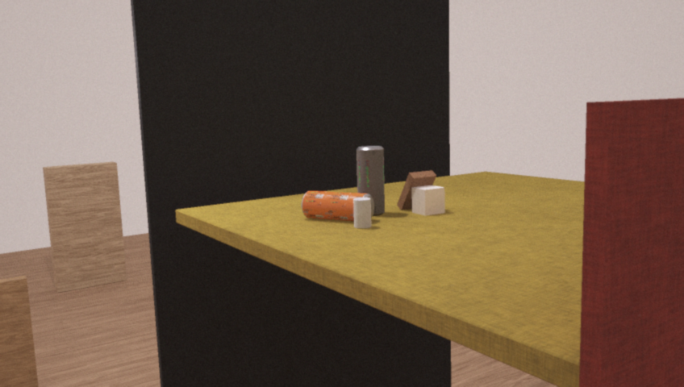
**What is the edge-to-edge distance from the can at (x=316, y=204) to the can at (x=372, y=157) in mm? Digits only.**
22

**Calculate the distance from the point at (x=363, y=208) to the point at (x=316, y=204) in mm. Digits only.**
119

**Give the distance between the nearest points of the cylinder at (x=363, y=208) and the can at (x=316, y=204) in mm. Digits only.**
7

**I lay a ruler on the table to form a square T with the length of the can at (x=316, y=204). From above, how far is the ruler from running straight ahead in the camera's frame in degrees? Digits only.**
28

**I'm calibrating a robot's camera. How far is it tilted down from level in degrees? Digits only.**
8

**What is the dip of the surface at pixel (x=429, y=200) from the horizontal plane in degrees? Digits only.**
90

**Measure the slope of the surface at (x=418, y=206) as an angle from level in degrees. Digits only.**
90

